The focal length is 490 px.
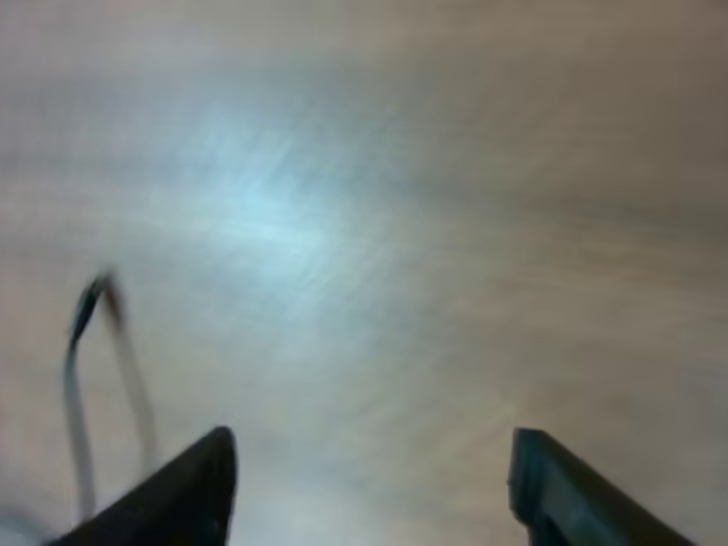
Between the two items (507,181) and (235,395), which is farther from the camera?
(235,395)

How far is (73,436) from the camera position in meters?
0.234

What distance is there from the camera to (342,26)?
0.179m

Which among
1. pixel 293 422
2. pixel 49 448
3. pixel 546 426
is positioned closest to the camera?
pixel 546 426

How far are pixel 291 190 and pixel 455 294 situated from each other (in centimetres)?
7.4

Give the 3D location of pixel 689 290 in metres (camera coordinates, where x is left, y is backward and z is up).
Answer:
(-0.089, -0.131, -0.005)

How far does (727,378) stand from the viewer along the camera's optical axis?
0.127 meters

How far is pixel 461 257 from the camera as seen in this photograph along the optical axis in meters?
0.158

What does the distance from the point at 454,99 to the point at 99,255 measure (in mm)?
174

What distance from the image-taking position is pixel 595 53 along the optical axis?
0.468 ft

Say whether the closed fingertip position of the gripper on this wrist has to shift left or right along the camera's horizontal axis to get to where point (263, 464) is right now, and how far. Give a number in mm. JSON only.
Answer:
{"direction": "left", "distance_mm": 41}

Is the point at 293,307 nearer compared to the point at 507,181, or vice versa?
the point at 507,181

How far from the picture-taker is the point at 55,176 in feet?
0.804

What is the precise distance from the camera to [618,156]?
13.9 centimetres

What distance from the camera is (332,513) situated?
0.175 metres

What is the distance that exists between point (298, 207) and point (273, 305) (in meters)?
0.038

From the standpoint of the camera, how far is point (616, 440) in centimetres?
13.7

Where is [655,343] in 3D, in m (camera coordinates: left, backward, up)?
(-0.082, -0.134, -0.020)

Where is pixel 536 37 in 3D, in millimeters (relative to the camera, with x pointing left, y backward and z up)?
(-54, -150, 73)

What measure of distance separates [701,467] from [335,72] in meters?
0.170

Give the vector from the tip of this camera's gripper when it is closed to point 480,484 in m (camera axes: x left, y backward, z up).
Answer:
(-0.033, -0.059, -0.032)

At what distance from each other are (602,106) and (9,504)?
318 mm

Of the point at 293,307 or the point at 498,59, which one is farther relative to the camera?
the point at 293,307

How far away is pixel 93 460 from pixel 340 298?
0.147 meters

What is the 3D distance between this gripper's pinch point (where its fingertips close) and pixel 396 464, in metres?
0.077

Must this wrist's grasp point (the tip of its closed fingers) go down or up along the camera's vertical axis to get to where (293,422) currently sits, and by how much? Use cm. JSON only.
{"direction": "down", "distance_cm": 2.1}

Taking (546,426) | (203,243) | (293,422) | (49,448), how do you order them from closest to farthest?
(546,426) → (293,422) → (203,243) → (49,448)
